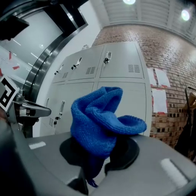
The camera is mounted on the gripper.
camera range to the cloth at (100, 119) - 0.064 m
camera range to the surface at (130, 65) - 0.305 m
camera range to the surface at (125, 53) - 0.347 m
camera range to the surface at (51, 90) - 0.537 m
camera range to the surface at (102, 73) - 0.356 m
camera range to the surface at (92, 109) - 0.069 m
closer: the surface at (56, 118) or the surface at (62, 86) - the surface at (56, 118)
